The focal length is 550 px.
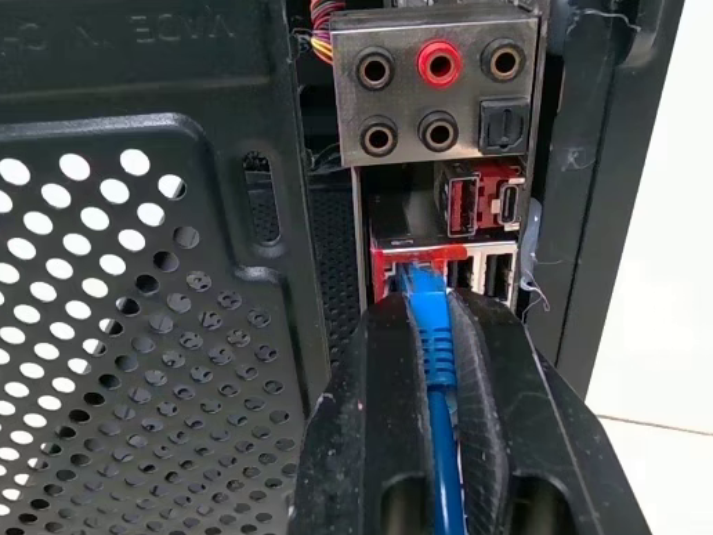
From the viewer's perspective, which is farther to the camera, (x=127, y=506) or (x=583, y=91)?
(x=127, y=506)

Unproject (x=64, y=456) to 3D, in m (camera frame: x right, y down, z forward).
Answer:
(-0.078, 0.051, 0.148)

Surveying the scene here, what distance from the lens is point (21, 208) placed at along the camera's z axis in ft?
0.359

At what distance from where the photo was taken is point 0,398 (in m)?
0.137

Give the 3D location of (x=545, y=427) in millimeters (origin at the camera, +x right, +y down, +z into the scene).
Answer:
(22, 18, 62)

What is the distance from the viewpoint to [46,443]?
146 millimetres

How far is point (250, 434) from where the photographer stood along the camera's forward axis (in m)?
0.146

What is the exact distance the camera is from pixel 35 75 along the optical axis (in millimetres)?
95

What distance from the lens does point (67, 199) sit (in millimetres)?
109

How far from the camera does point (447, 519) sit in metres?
0.071

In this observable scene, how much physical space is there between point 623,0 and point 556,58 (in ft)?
0.048

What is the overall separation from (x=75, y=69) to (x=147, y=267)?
0.137 feet

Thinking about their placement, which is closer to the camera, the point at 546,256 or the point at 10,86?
the point at 10,86

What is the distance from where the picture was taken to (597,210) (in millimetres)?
117

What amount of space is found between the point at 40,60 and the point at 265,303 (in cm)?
6.3

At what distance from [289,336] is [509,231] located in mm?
56

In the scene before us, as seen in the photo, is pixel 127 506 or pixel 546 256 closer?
pixel 546 256

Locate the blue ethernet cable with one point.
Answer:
(434, 343)
